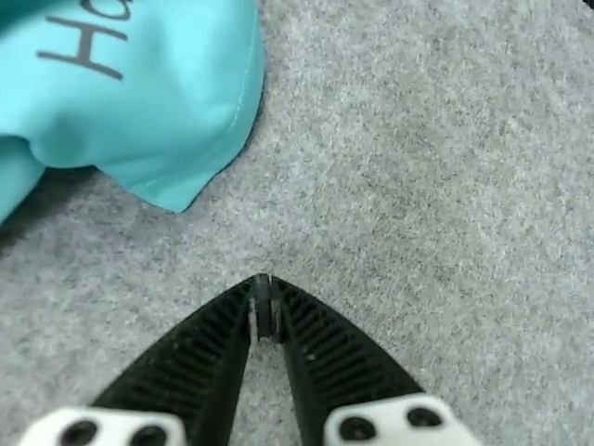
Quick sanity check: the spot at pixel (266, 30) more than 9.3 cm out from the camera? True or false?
true

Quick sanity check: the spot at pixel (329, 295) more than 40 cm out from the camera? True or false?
false

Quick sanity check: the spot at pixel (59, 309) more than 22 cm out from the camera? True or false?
false

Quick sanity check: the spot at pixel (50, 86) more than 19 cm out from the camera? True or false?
false

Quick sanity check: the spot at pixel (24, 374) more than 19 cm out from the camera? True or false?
false

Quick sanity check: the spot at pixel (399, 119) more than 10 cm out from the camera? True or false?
true

